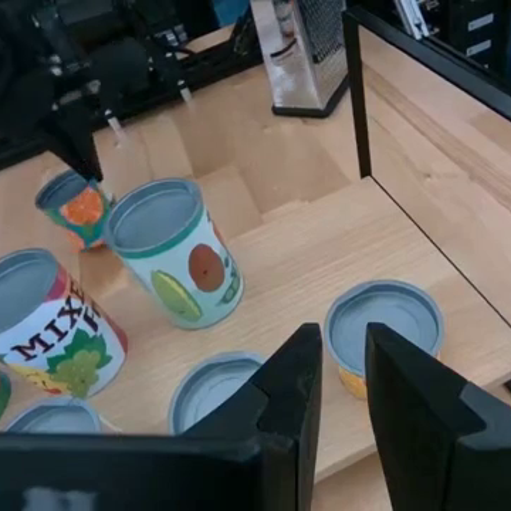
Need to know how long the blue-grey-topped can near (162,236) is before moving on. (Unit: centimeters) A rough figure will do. About 10 cm.
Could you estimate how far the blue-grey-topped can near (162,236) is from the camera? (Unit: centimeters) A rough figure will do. About 27 cm.
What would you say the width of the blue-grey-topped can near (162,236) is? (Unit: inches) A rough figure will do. About 2 in.
